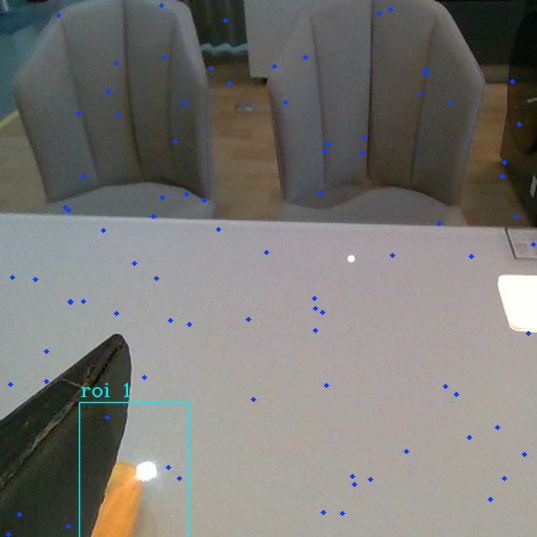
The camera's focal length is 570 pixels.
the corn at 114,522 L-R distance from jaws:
left by 6.0 inches
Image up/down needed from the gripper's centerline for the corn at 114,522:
down
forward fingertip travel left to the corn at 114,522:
6.6 inches
